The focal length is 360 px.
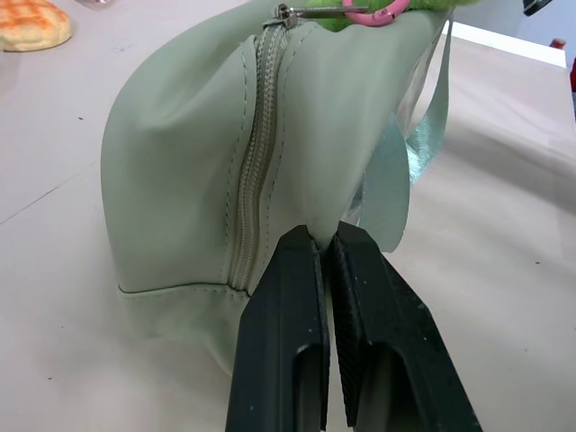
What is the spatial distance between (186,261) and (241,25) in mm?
75

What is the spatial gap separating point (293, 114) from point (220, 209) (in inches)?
1.53

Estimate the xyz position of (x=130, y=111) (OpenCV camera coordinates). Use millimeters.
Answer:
(-45, -29, 97)

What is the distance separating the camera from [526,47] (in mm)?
604

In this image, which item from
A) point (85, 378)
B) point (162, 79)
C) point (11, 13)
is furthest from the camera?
point (11, 13)

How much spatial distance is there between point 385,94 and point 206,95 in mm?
47

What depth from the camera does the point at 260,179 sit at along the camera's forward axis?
0.102m

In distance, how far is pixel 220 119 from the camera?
9.3cm

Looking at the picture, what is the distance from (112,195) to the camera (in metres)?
0.105

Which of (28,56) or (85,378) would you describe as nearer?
(85,378)

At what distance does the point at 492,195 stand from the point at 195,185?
0.278m

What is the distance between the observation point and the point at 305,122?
87 millimetres

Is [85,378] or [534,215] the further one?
[534,215]

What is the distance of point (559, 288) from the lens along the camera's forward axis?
0.784 ft

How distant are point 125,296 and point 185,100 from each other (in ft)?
0.244

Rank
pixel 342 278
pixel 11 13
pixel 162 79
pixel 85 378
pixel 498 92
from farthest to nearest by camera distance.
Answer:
pixel 498 92
pixel 11 13
pixel 85 378
pixel 162 79
pixel 342 278

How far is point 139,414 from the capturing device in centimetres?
16.1

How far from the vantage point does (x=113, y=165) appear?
0.102 meters

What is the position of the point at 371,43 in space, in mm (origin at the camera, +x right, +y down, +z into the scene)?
(22, -47, 96)

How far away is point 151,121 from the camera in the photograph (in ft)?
0.307

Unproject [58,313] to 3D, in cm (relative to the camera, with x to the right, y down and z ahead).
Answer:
(-12.7, 5.3, 18.8)

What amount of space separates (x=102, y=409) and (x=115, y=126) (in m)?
0.136

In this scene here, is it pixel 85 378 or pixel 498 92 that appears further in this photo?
pixel 498 92
